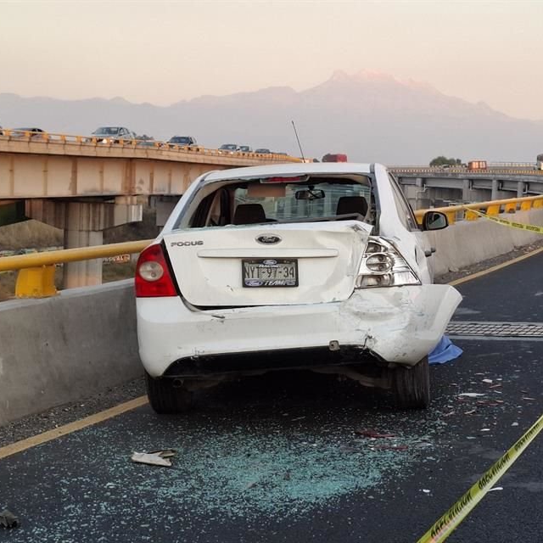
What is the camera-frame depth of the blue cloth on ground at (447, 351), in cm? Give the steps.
Edges: (451, 340), (429, 364)
Actual size across the line of sight ~ 27.9 cm
Size in the image = sqrt((451 - 429)**2 + (364 - 340)**2) = 33 px
Focal length ~ 1080 px
Distance from the camera = focal length * actual size / size in the image = 1080 * 27.9 / 33 = 913.1 cm
